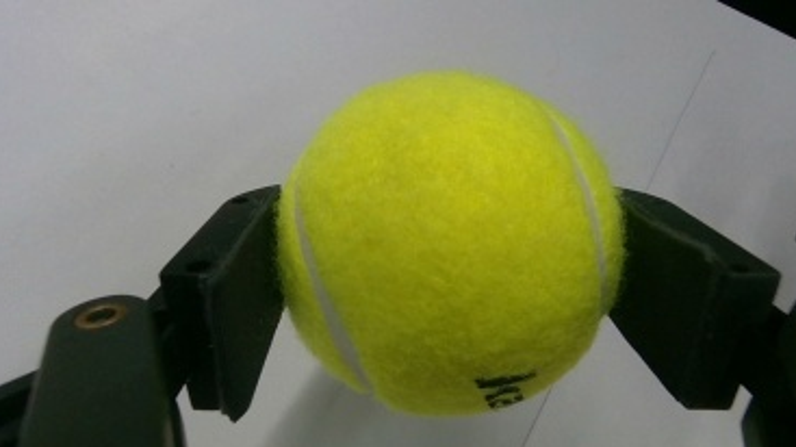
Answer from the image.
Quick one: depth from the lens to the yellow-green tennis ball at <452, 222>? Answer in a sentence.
From the viewpoint of this photo, the yellow-green tennis ball at <452, 222> is 0.075 meters away.
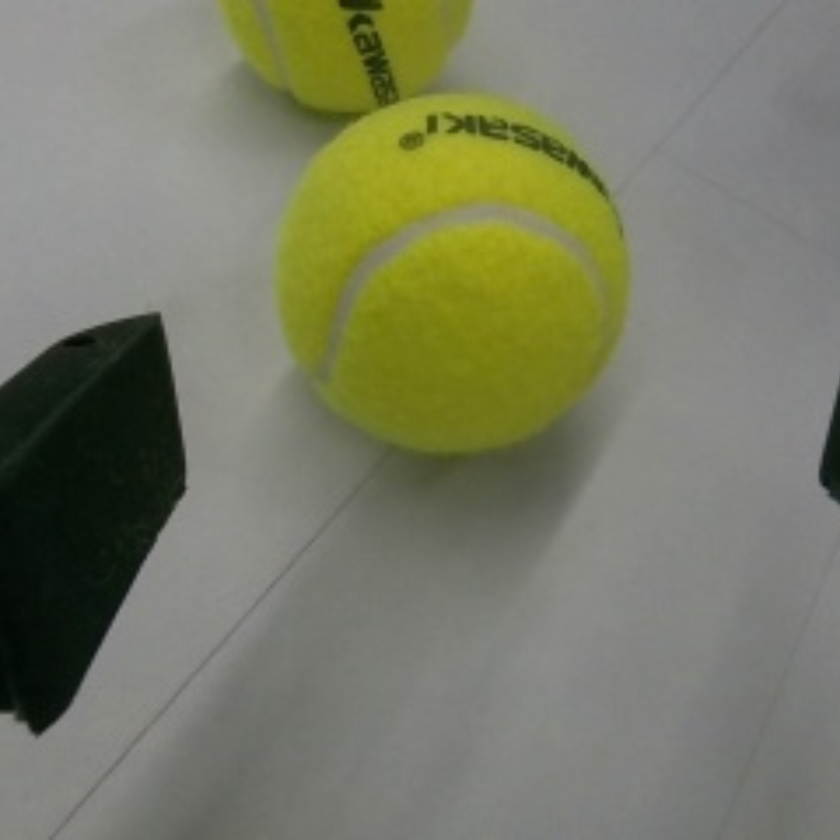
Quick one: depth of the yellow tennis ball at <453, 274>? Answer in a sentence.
From the viewpoint of this photo, the yellow tennis ball at <453, 274> is 0.115 meters away.
